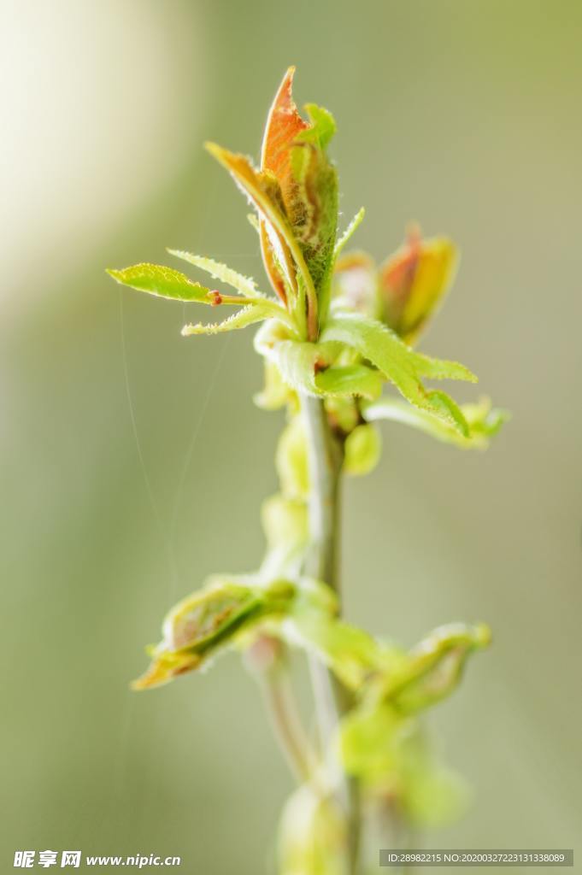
am i right that the young leaf at 305,185 is further from camera than the surface at 410,702
A) No B) Yes
-> A
What's the camera's distance to the orange-tinted leaf at 282,135?
A) 13.1 centimetres B) 9.0 centimetres C) 4.3 centimetres D) 6.2 centimetres
-> B
please estimate depth for the green leaf at 211,624
A) 10.3 centimetres B) 15.0 centimetres
-> A
What's the camera's distance to the plant sprout?
A) 77.9 centimetres B) 20.4 centimetres C) 10.5 centimetres D) 39.9 centimetres
-> C
Is the gap between the camera and the surface at 313,367 smaller than 4 centimetres?
A) No B) Yes
-> A
Let me know the depth of the surface at 321,517.
A) 2.9 centimetres B) 5.7 centimetres C) 11.0 centimetres
-> C
the depth at the surface at 213,613?
A) 10.4 centimetres B) 17.1 centimetres
-> A
